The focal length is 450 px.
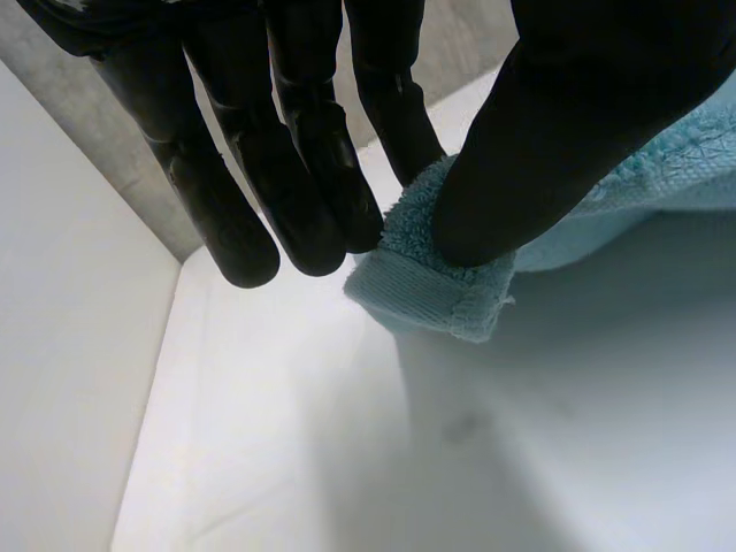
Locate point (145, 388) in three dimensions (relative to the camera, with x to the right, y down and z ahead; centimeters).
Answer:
(-23.0, 11.1, 46.1)

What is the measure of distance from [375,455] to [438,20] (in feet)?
2.174

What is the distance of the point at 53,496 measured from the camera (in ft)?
1.009

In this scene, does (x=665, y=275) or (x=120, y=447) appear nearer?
(x=665, y=275)

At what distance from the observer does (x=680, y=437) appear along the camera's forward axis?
179 mm

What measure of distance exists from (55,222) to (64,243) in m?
0.027

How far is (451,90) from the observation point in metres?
0.734

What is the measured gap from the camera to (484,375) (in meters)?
0.252

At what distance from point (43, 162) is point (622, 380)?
0.622 metres

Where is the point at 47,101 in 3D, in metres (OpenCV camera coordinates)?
(-0.436, -0.242, 0.608)

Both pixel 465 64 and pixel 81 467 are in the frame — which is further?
pixel 465 64

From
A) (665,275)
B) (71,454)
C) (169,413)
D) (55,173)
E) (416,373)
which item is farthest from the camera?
(55,173)

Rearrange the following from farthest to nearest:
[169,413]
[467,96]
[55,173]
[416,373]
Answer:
[467,96]
[55,173]
[169,413]
[416,373]

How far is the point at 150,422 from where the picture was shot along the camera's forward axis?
0.416 metres

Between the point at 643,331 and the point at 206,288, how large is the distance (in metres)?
0.507

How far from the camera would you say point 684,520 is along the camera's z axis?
0.525ft

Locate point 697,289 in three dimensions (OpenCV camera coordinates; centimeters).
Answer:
(16.3, 0.5, 22.2)

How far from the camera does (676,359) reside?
0.666 feet

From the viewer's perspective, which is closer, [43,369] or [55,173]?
[43,369]

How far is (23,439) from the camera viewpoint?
311 millimetres

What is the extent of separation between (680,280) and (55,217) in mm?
567

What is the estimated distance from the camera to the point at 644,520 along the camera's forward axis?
166 mm

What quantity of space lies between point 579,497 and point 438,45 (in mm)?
687
